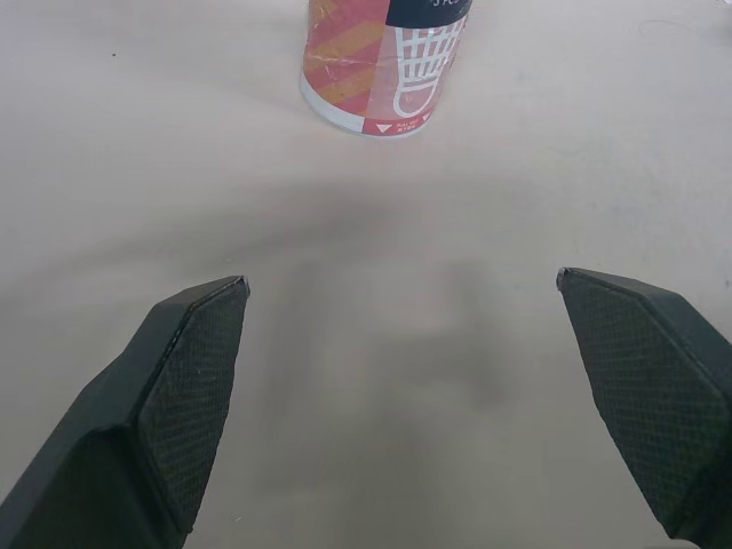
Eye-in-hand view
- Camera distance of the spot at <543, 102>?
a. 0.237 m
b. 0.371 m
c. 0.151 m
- a.
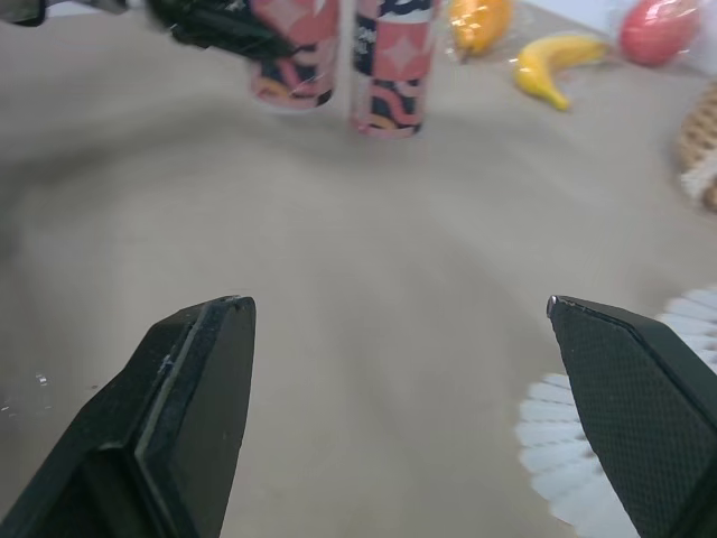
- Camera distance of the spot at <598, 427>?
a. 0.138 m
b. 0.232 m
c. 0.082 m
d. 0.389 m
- c.
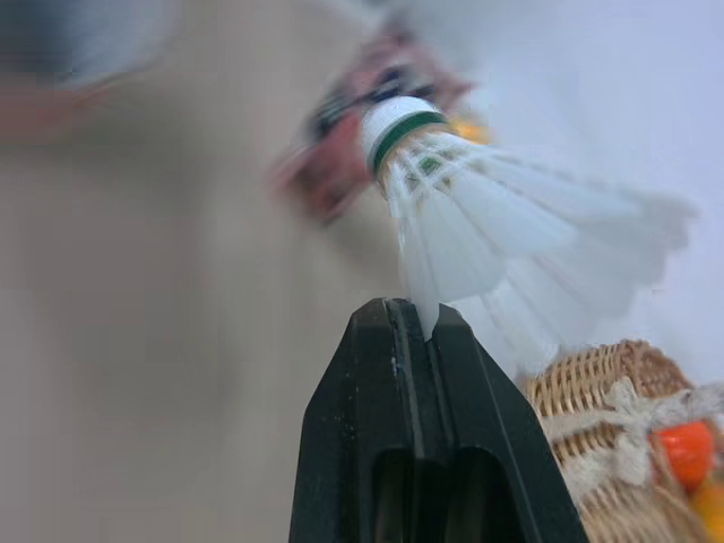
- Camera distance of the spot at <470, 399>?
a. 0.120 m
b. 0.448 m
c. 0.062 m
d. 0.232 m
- c.
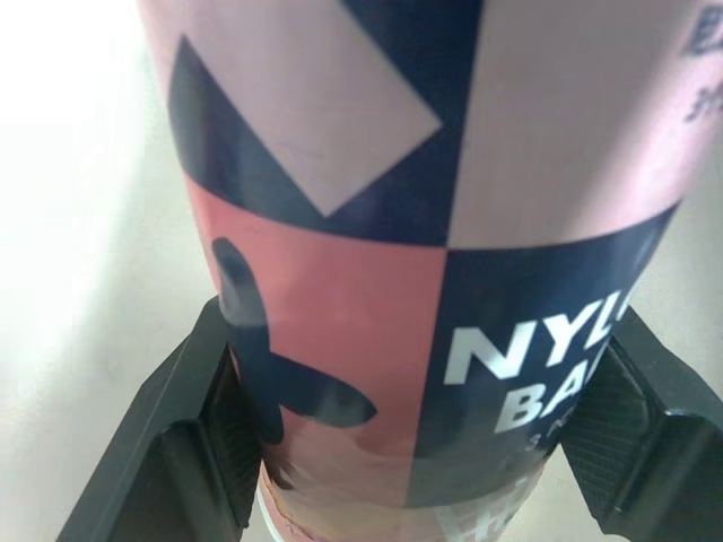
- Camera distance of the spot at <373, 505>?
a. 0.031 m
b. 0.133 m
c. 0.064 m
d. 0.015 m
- c.
